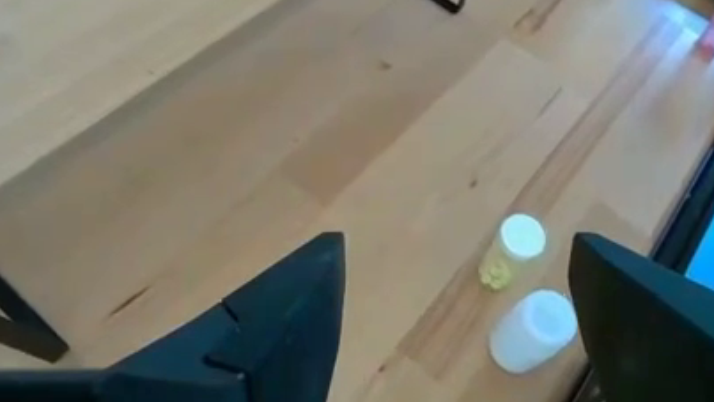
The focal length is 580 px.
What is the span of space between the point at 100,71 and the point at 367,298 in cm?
19.9

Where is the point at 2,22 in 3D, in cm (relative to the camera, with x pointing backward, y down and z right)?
(-25.5, -7.8, -15.4)

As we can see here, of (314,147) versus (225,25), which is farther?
(314,147)

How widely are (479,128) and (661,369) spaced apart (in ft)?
1.22

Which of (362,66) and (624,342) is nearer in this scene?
(624,342)

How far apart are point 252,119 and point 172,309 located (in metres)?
0.14

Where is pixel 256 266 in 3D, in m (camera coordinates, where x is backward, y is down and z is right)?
(-0.366, 0.040, -0.062)

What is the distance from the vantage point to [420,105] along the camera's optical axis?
436 millimetres

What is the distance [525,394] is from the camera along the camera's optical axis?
1.124ft

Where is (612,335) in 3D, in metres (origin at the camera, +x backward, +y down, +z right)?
(-0.083, 0.020, 0.038)

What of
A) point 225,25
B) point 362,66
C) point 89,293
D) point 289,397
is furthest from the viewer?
point 362,66

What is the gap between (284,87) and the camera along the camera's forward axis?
433 mm

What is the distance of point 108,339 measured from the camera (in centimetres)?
33.8

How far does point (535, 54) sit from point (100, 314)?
378 mm

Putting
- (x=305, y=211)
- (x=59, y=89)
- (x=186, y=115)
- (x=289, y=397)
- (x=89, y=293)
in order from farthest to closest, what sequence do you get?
(x=186, y=115)
(x=305, y=211)
(x=89, y=293)
(x=59, y=89)
(x=289, y=397)

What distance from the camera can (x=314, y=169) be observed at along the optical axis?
40.1 cm

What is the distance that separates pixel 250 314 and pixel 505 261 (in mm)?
297

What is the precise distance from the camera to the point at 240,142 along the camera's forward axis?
40.6 cm

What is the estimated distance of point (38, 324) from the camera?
1.103ft

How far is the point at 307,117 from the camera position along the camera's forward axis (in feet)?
1.38

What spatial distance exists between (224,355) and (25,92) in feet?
0.72

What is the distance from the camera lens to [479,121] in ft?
1.42
